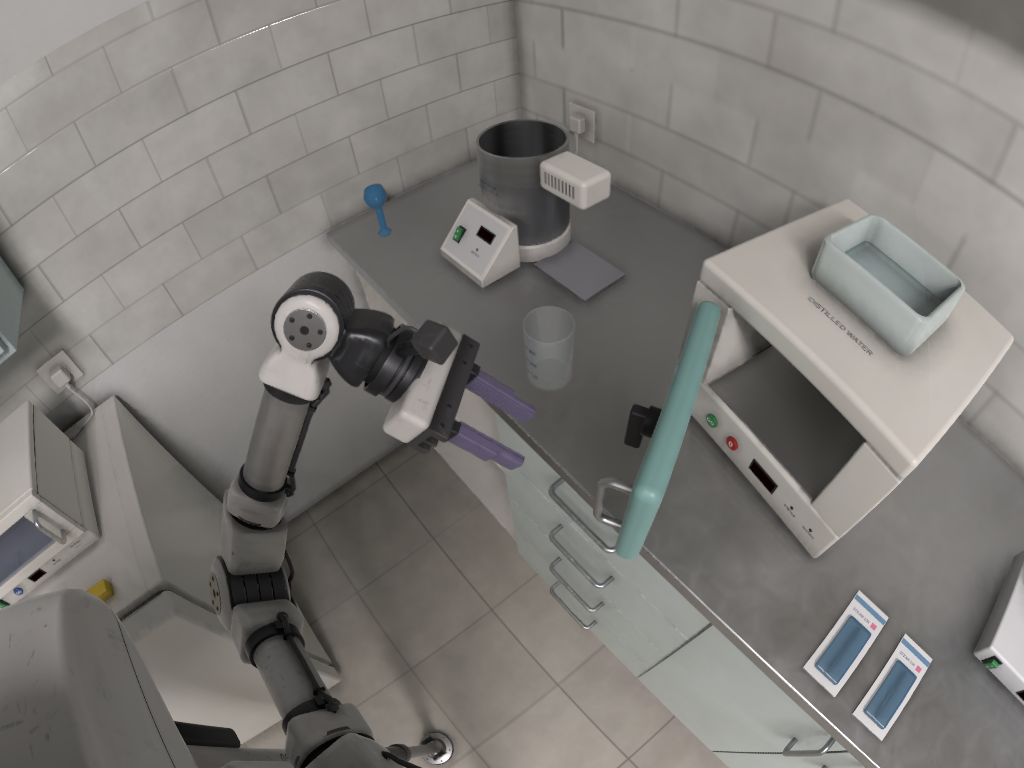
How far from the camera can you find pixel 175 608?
0.69m

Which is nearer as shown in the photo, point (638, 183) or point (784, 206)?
point (784, 206)

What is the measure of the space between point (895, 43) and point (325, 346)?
832mm

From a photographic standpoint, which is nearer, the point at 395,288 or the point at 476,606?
the point at 395,288

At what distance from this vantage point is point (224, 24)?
0.70 metres

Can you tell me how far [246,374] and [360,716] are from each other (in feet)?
3.37

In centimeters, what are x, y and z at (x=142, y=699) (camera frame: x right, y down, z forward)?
(-18.7, 16.0, 18.9)

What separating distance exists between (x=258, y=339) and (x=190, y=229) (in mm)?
351

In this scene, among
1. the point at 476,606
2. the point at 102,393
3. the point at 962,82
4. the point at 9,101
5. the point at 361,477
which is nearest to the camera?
the point at 962,82

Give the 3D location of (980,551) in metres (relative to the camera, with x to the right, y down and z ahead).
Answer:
(0.735, 0.263, 0.574)

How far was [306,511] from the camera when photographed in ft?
5.61

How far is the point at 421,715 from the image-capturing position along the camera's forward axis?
128.7 centimetres

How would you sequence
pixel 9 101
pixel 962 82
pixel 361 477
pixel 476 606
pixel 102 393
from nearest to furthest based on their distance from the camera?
pixel 962 82
pixel 9 101
pixel 102 393
pixel 476 606
pixel 361 477

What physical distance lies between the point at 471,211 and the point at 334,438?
93.0 centimetres

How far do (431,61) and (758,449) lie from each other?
102.8cm

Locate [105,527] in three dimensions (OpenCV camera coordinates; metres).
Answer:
(-0.765, 0.270, 0.770)

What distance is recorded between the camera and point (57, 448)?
2.473 feet

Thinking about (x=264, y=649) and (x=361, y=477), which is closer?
(x=264, y=649)

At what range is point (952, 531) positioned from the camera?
60.3 cm

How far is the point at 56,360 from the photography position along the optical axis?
0.83m

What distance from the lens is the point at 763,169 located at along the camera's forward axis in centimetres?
83.4

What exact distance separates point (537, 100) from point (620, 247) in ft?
1.64

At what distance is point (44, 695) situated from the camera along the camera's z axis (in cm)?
14.0
